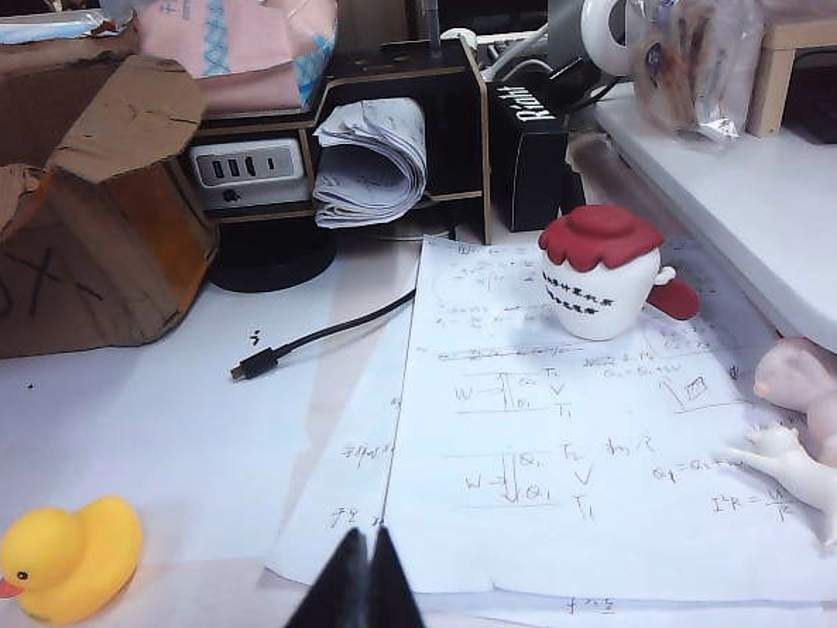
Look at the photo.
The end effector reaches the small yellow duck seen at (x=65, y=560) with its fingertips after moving 12.9 cm left, 12.9 cm down and 8.5 cm forward.
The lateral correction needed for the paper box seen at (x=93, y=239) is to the left.
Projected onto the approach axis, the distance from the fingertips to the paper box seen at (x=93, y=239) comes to 25.1 cm.
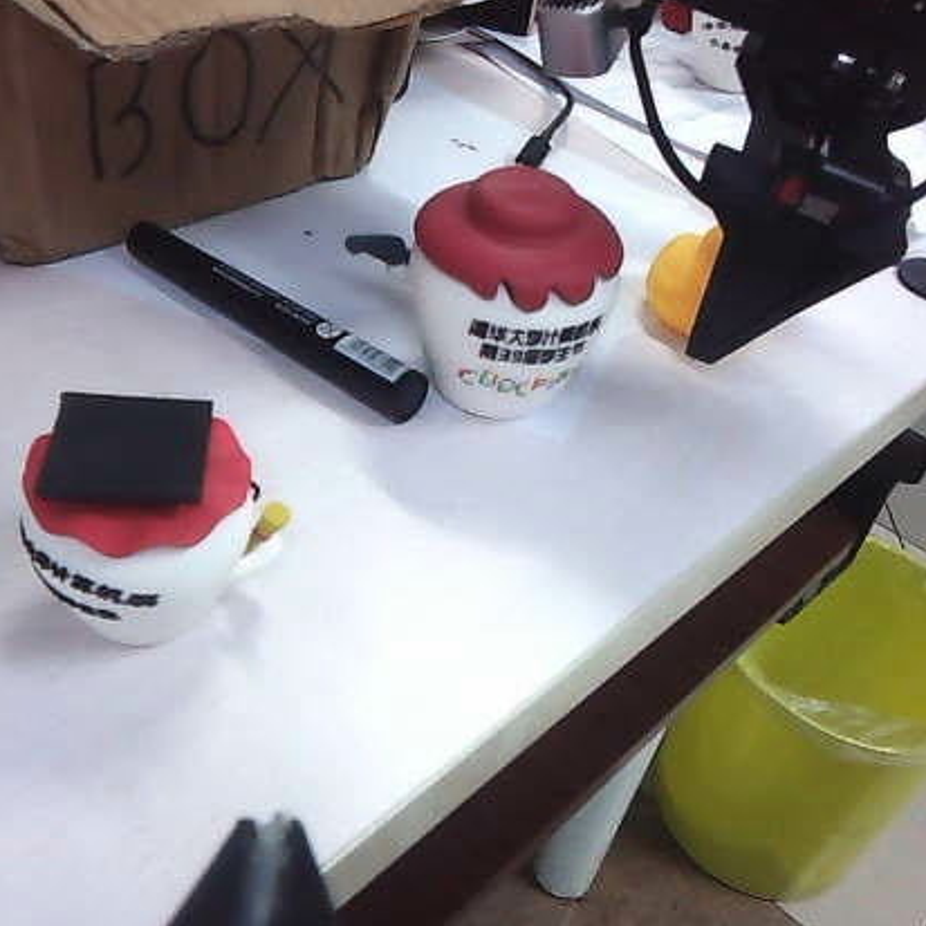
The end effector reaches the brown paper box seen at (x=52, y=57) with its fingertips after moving 9.8 cm left, 2.9 cm up and 28.6 cm forward.
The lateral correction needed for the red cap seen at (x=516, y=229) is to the right.
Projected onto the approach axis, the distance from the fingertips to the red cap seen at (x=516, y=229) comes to 22.1 cm.
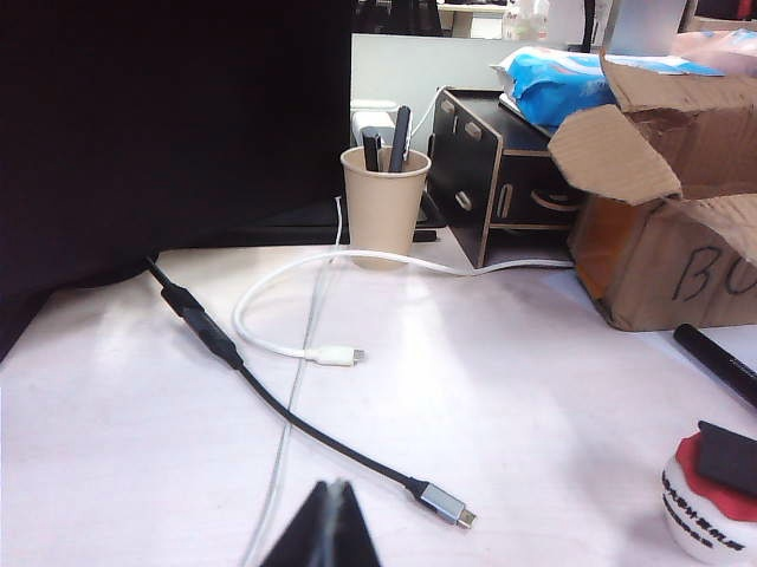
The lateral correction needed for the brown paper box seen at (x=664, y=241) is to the right.
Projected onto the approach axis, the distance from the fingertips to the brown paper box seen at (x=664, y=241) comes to 26.4 cm.
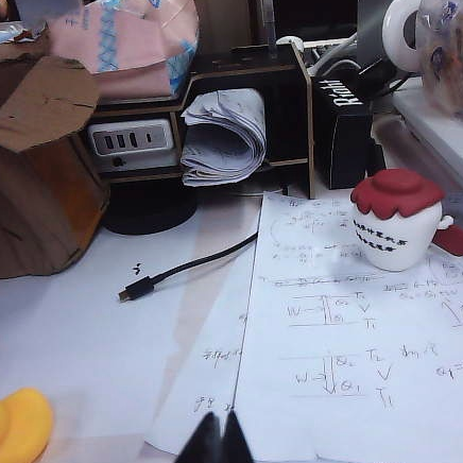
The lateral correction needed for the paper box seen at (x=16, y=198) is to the left.
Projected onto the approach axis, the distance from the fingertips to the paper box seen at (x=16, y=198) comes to 25.1 cm.
